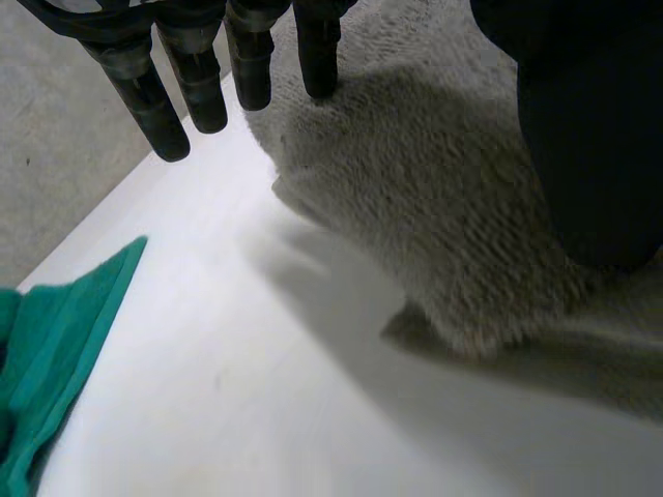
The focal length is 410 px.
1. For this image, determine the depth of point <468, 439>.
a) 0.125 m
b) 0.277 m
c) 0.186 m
a)
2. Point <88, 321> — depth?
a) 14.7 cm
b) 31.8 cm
b)
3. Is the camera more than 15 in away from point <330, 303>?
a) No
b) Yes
a)
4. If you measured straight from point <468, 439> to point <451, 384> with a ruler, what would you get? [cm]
1.9 cm
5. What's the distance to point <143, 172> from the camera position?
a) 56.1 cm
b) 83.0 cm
a)
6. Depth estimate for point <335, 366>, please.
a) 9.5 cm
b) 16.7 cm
b)
